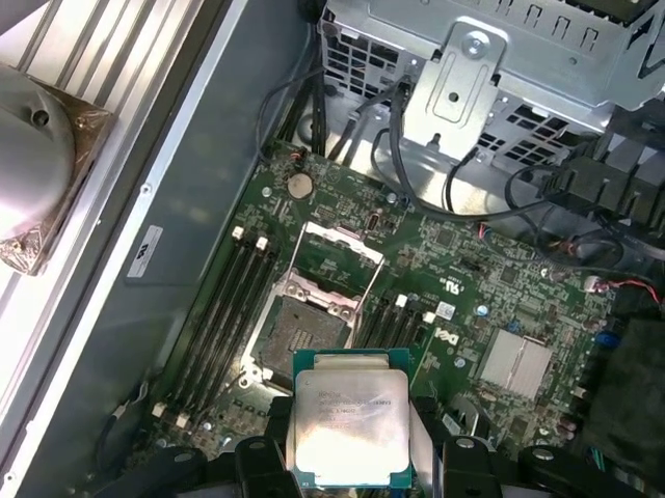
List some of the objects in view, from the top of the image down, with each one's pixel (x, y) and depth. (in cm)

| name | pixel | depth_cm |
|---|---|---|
| black cable | [319, 119] | 34.6 |
| black cable | [395, 131] | 26.6 |
| black cable | [259, 134] | 30.2 |
| gray rounded object | [37, 149] | 31.7 |
| black cable | [626, 234] | 25.1 |
| green motherboard | [316, 252] | 33.0 |
| black memory slot | [232, 307] | 32.5 |
| black memory slot | [390, 315] | 31.9 |
| black memory slot | [369, 329] | 32.1 |
| black memory slot | [202, 331] | 32.5 |
| black memory slot | [391, 336] | 31.9 |
| black memory slot | [223, 360] | 32.1 |
| metal CPU socket | [352, 425] | 15.0 |

